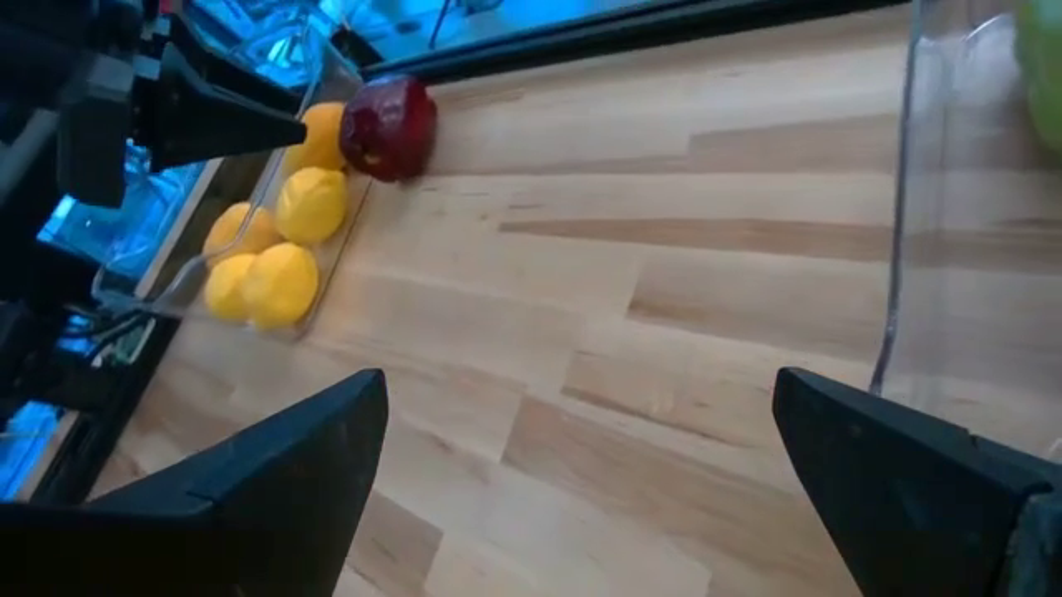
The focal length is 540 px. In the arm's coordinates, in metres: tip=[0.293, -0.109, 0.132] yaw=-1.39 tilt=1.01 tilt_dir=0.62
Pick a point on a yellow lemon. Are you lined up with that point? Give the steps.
Yellow lemon: pixel (277, 287)
Going straight down, the gripper lands at: (769, 493)
Gap right in the picture ≈ -0.322 m
Gap up in the picture ≈ 0.173 m
Picture right, in the arm's axes = (cos(yaw), sin(yaw)) = (cos(-1.39), sin(-1.39)) = (0.180, -0.984)
Picture up, in the arm's axes = (-sin(yaw), cos(yaw)) = (0.984, 0.180)
Move = gap right × picture right + gap up × picture up = -0.322 × (0.180, -0.984) + 0.173 × (0.984, 0.180) = (0.112, 0.348) m
New position = tip + move = (0.293, -0.109) + (0.112, 0.348) = (0.405, 0.239) m
Length of the move = √(0.112² + 0.348²) = 0.366 m
Lined up (within 0.02 m)? 0.366 ≥ 0.02, so no
